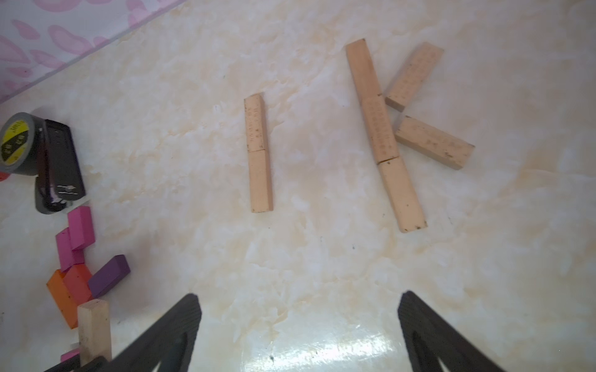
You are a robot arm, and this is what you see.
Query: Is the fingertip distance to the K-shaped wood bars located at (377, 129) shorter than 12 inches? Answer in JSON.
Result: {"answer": true}
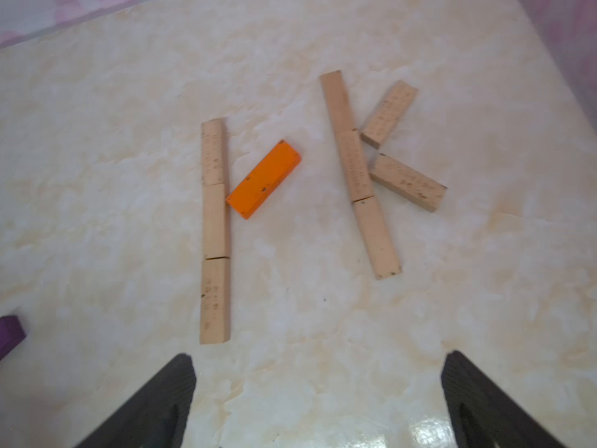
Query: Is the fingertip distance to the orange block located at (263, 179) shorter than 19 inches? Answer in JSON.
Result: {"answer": true}
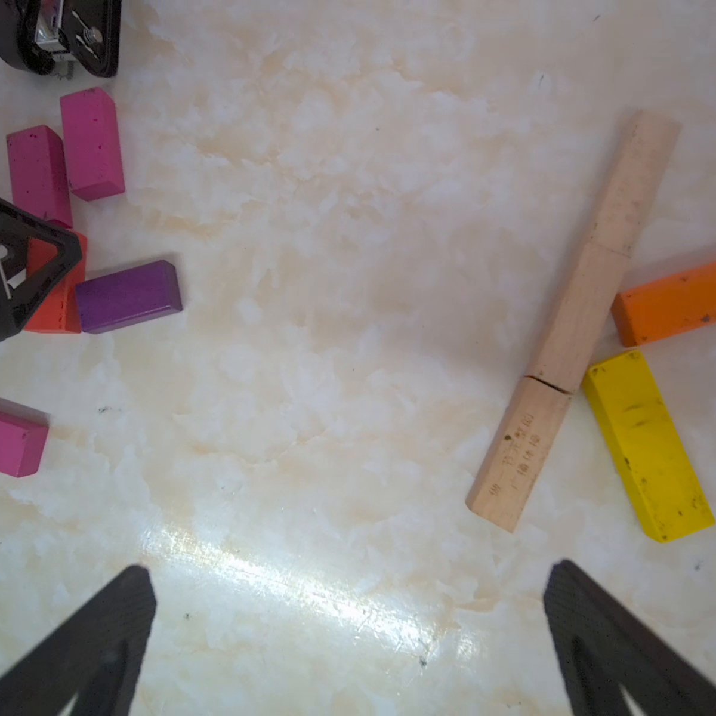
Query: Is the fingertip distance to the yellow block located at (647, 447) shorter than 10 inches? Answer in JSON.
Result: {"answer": true}
